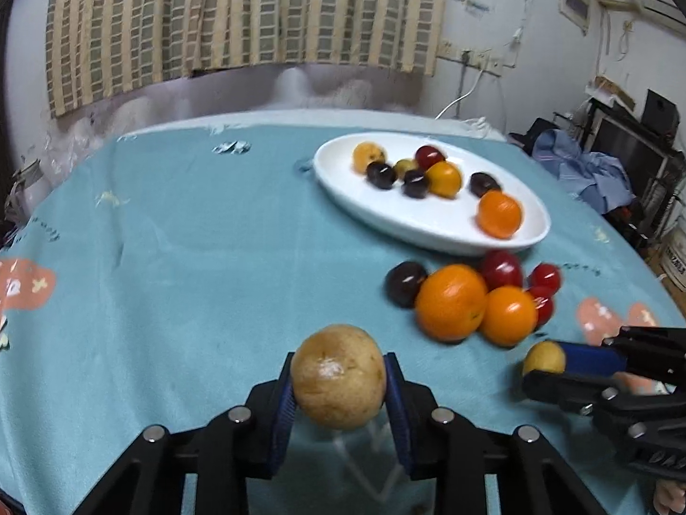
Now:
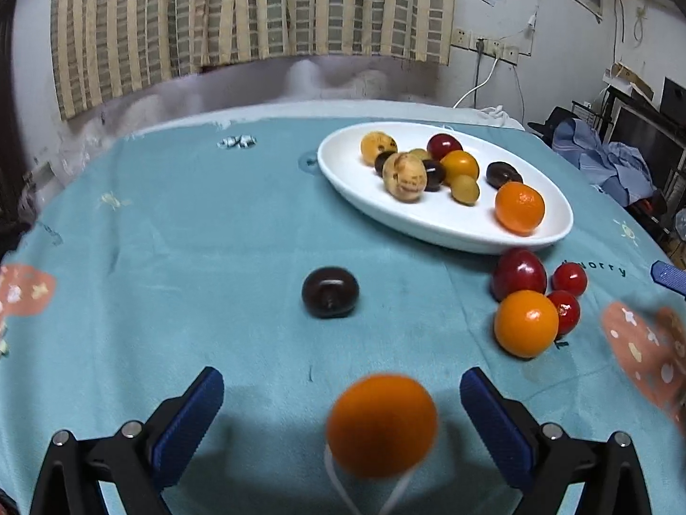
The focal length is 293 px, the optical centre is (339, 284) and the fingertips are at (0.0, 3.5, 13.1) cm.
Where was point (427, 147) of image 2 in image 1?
[415, 157]
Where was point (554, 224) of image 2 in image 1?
[531, 229]
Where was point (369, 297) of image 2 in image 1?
[365, 292]
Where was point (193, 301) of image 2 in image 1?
[201, 295]
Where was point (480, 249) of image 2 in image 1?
[463, 251]
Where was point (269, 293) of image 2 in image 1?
[274, 288]
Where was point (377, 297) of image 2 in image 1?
[373, 292]
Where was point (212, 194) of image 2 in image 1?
[211, 195]
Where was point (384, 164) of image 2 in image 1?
[375, 173]
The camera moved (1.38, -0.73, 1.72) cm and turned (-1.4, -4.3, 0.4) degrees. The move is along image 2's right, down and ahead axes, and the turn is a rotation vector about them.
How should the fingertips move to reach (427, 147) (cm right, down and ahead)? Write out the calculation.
Same point in image 1: (415, 157)
Lens distortion: too large to triangulate
Depth ≈ 28.7 cm
Right of the camera ≈ 9.8 cm
Down from the camera ≈ -15.2 cm
From the fingertips = (right, down, depth) - fingertips = (9.8, -15.2, 28.7) - (0.0, 3.5, 13.1) = (9.8, -18.7, 15.6) cm
Between the fingers? no
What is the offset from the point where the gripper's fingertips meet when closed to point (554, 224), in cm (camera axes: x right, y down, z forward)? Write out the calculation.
Same point in image 1: (531, 229)
Lens distortion: too large to triangulate
Depth ≈ 21.0 cm
Right of the camera ≈ 19.7 cm
Down from the camera ≈ -5.5 cm
From the fingertips = (right, down, depth) - fingertips = (19.7, -5.5, 21.0) - (0.0, 3.5, 13.1) = (19.7, -9.0, 7.9) cm
Between the fingers? no
